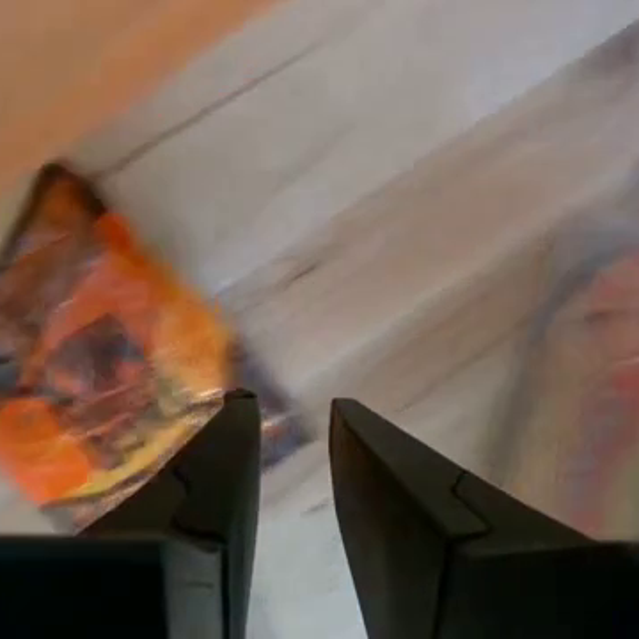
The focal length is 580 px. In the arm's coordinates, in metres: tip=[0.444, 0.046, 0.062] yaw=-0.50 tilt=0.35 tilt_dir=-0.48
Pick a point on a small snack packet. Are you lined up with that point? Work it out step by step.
Small snack packet: at (75, 362)
Going straight down, the gripper lands at: (205, 316)
Error right in the image ≈ -0.037 m
Error up in the image ≈ -0.007 m
Image right, in the arm's axes = (cos(yaw), sin(yaw)) = (cos(-0.50), sin(-0.50)) = (0.878, -0.479)
Image up, in the arm's axes = (-sin(yaw), cos(yaw)) = (0.479, 0.878)
Move = error right × image right + error up × image up = -0.037 × (0.878, -0.479) + (-0.007) × (0.479, 0.878) = (-0.036, 0.012) m
Goal = tip + move = (0.444, 0.046) + (-0.036, 0.012) = (0.408, 0.058) m
Distance to move = √((-0.036)² + 0.012²) = 0.038 m
Lined up (within 0.02 m)? 0.038 ≥ 0.02, so no
